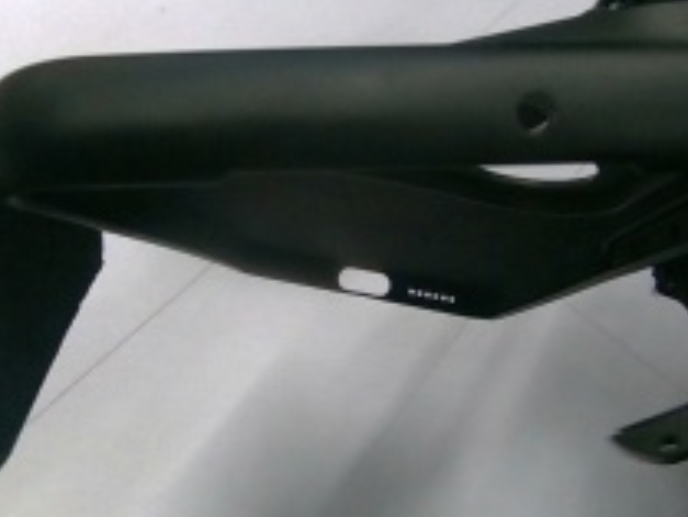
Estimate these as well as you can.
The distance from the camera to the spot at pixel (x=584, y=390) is 300 millimetres.
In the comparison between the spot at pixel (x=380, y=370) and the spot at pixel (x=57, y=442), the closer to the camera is the spot at pixel (x=57, y=442).
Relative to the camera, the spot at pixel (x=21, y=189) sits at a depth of 70 millimetres.
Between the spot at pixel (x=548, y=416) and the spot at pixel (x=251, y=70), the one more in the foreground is the spot at pixel (x=251, y=70).
